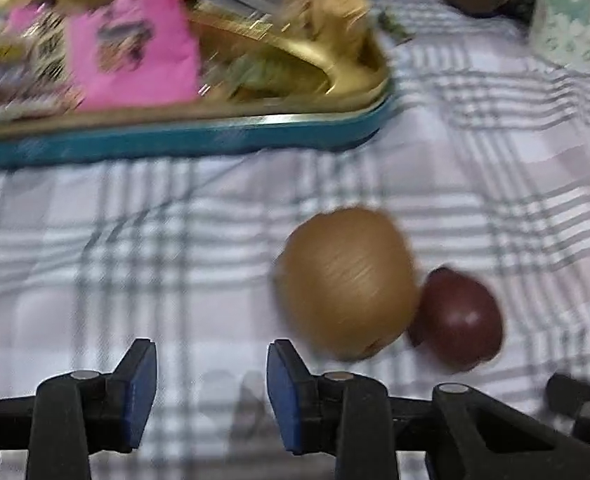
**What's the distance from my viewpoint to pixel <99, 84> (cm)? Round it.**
24

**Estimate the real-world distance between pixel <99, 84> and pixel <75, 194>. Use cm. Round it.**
6

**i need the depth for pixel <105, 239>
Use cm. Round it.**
22

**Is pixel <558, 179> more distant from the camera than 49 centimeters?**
no

